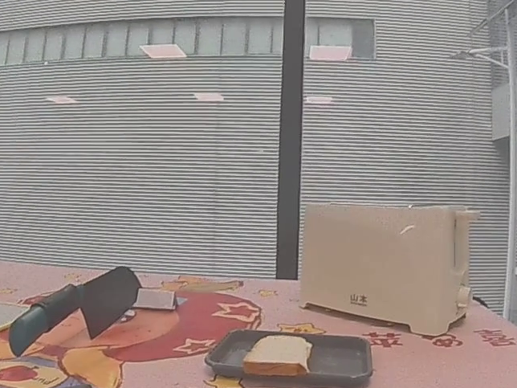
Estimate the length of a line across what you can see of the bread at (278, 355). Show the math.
Physical size ≈ 5.8 cm
Edges: (246, 355), (309, 355)
Size in the image = 309 − 246 = 63 px
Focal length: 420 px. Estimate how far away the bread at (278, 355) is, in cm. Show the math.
Depth = focal length × physical size ÷ size in the image = 420 × 5.8 ÷ 63 = 38.7 cm
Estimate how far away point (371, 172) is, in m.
1.566
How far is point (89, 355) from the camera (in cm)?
39.6
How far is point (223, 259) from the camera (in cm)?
161.1
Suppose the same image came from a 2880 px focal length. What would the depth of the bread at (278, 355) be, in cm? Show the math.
Depth = focal length × physical size ÷ size in the image = 2880 × 5.8 ÷ 63 = 265.1 cm
